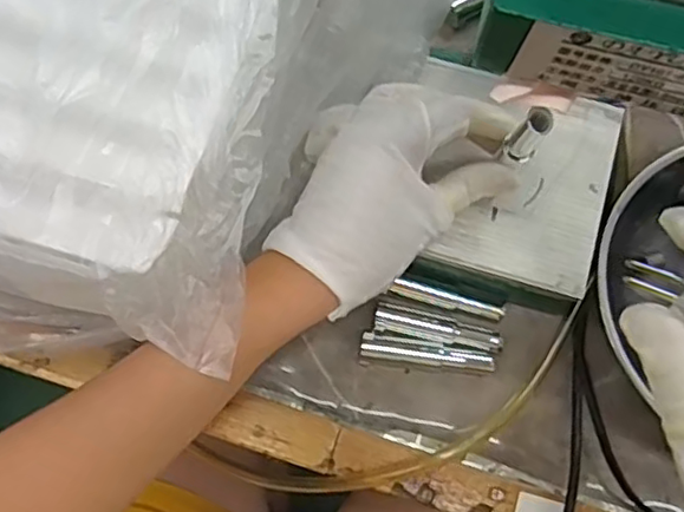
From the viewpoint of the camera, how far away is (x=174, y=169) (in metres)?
0.271

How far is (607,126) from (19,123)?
0.320 meters

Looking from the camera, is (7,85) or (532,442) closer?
(7,85)

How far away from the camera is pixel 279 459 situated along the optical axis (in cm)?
39.0

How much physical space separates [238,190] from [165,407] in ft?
0.421

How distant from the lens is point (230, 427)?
0.393 metres

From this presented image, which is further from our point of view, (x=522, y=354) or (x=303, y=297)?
(x=522, y=354)

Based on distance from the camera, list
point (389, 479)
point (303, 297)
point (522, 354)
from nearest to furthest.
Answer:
point (303, 297) → point (389, 479) → point (522, 354)

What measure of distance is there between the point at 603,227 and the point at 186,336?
0.266 m

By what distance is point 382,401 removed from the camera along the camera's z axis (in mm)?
423

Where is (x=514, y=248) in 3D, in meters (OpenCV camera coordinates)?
(0.098, -0.004, 0.401)

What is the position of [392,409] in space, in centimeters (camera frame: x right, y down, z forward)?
(3.0, 9.2, 42.2)

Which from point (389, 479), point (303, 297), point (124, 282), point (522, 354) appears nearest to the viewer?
point (124, 282)

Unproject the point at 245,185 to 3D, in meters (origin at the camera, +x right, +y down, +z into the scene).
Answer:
(-0.038, -0.028, 0.274)

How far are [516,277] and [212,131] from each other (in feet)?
0.658

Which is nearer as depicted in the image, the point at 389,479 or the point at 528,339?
the point at 389,479

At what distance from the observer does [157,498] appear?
1.741 ft

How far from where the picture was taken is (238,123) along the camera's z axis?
0.271 meters

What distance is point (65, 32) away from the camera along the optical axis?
10.65 inches

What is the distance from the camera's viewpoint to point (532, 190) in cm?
40.9

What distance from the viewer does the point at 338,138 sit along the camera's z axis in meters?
0.361

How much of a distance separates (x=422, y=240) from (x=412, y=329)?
8.2cm

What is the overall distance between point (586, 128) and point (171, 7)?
258 millimetres
